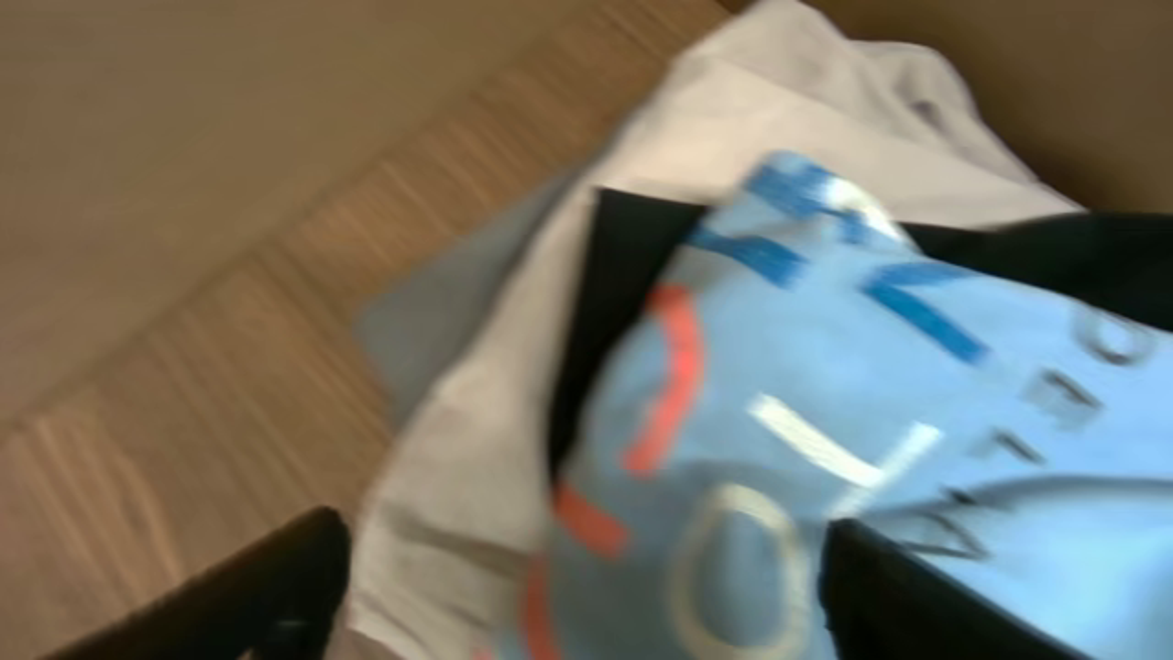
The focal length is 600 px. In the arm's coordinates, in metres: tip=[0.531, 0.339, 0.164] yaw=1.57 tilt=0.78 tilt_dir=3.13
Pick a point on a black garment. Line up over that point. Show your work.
Black garment: at (1089, 255)
Going straight down, the gripper lands at: (581, 536)
Offset right in the picture: about 0.133 m
Offset up in the picture: about 0.072 m
Picture right, in the arm's axes = (cos(yaw), sin(yaw)) = (cos(1.57), sin(1.57)) = (0.001, 1.000)
Picture up, in the arm's axes = (-sin(yaw), cos(yaw)) = (-1.000, 0.001)
Move = offset right * picture right + offset up * picture up = 0.133 * (0.001, 1.000) + 0.072 * (-1.000, 0.001) = (-0.072, 0.133) m
New position = tip + move = (0.531, 0.339) + (-0.072, 0.133) = (0.459, 0.472) m
Distance to move = sqrt((-0.072)^2 + 0.133^2) = 0.151 m
Lined up before the move (within 0.02 m)? 0.151 >= 0.02, so no
